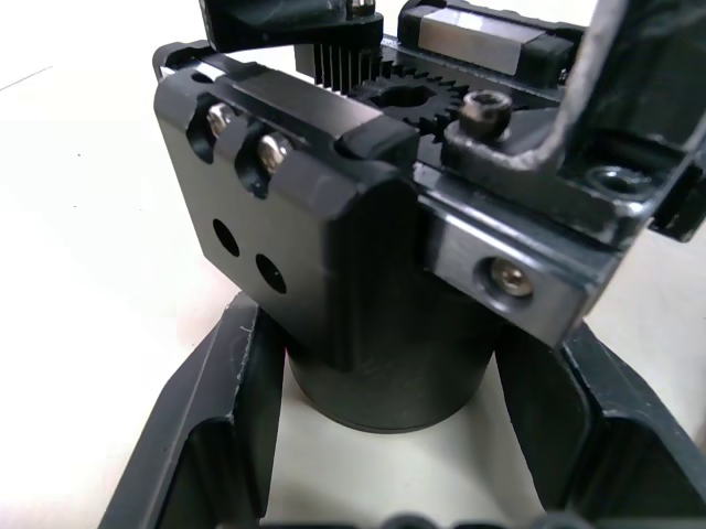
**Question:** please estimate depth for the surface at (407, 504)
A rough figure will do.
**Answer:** Estimated at 8cm.

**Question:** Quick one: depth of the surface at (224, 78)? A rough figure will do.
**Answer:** Somewhere near 6cm.

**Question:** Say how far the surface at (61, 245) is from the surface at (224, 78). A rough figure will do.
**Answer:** I get 10cm.

